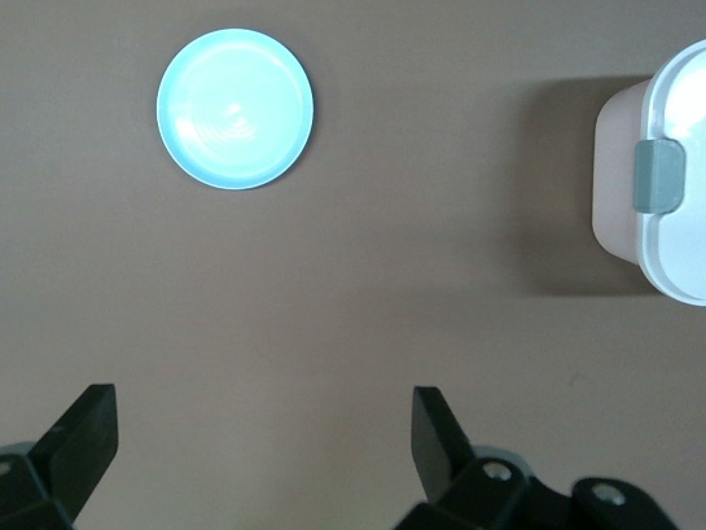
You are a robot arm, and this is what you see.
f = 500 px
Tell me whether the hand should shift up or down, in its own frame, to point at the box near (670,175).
up
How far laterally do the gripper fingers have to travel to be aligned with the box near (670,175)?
0.336 m to the right
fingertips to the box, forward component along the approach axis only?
0.278 m
